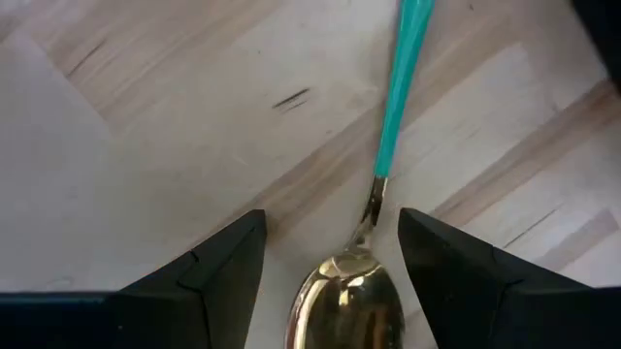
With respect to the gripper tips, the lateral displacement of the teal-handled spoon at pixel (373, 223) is 1.3 cm to the right.
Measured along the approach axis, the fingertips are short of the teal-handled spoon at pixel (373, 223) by 0.6 cm.
